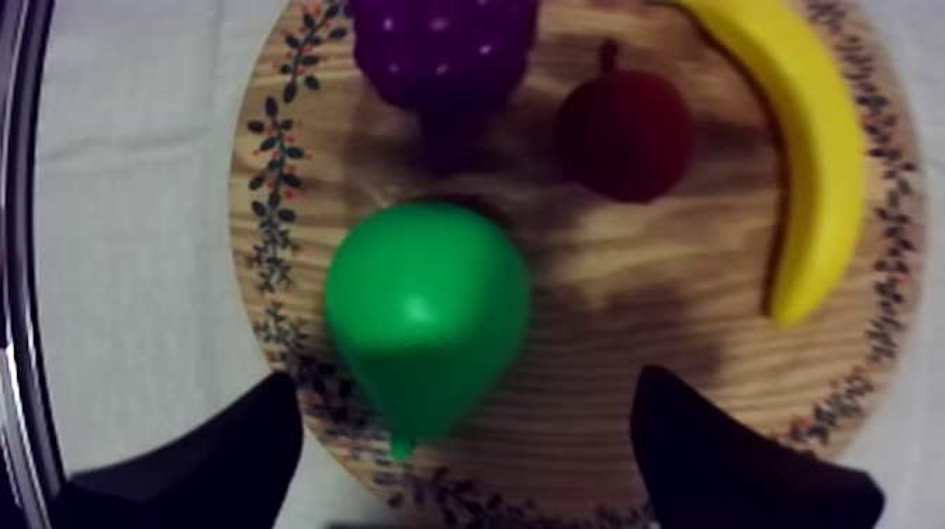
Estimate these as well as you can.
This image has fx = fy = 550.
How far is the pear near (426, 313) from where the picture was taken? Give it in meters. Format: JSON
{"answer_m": 0.145}
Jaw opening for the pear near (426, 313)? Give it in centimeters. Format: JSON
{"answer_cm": 6.1}
